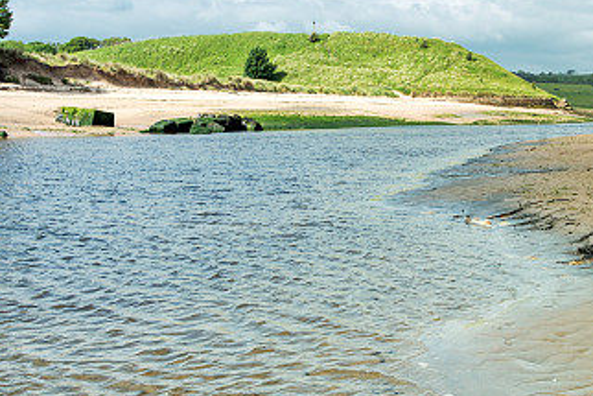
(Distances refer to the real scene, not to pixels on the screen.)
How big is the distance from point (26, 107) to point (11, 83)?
663 inches

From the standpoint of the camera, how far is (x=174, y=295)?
39.5 feet

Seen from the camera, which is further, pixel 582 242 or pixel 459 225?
pixel 459 225

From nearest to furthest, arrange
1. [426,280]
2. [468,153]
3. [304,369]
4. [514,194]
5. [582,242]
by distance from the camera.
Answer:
[304,369]
[426,280]
[582,242]
[514,194]
[468,153]

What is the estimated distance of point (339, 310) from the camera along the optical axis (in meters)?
11.1

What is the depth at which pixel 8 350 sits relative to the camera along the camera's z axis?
379 inches

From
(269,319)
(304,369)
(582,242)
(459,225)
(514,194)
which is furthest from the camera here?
(514,194)

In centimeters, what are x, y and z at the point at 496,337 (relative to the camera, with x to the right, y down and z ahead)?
(232, 162, 964)

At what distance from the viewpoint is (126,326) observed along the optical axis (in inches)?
410

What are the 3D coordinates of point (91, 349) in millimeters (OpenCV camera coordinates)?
(-2253, 1673, 9580)

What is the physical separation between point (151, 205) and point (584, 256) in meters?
11.8

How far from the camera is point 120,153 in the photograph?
40.7 m

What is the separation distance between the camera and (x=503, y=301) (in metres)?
11.3

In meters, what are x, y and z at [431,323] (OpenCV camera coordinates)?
(1.69, 1.56, 10.43)

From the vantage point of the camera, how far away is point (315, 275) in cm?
1334

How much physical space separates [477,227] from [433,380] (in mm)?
9980

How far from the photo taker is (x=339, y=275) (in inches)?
524

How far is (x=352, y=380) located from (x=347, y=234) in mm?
8957

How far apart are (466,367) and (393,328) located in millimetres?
1660

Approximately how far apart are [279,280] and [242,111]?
61833 mm

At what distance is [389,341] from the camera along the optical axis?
9687 millimetres

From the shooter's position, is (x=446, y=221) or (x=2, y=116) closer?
(x=446, y=221)
